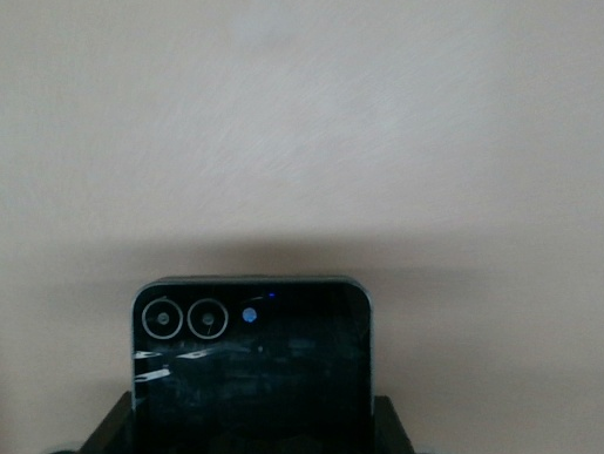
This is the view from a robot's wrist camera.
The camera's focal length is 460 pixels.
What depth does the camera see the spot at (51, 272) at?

About 18.1 centimetres.

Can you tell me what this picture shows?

A shiny black phone with two ringed camera lenses and a small round flash on its back sits upright in front of a plain beige surface, with dark angled shapes on either side of it.

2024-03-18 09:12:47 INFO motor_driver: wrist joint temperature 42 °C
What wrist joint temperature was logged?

42 °C

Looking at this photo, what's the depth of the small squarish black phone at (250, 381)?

About 13.0 centimetres.

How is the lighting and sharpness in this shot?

The lighting is dim and the image is somewhat soft and grainy.

